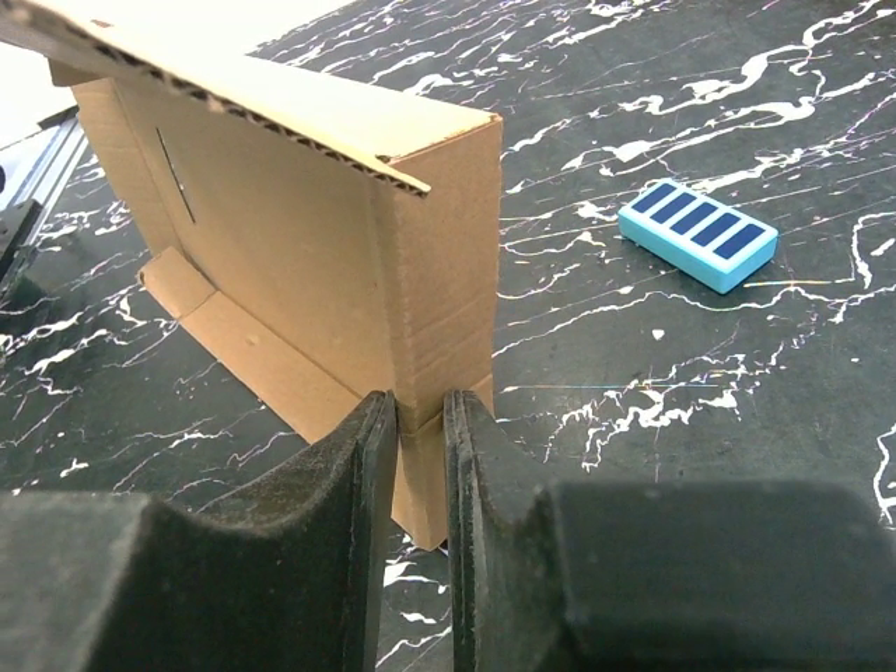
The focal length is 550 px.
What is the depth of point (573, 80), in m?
0.346
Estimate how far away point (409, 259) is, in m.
0.110
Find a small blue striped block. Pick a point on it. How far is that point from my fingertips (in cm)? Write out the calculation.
Where the fingertips would meet: pixel (418, 403), depth ≈ 14.9 cm
Small blue striped block: pixel (699, 234), depth ≈ 21.9 cm
Forward = object depth - fingertip depth = 21.9 - 14.9 = 7.0 cm
Right of the fingertips ≈ 10.8 cm
Down from the fingertips ≈ -5.9 cm
Total distance = √(forward² + right² + down²) = √(7.0² + 10.8² + (-5.9)²) = 14.2 cm
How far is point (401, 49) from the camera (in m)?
0.464
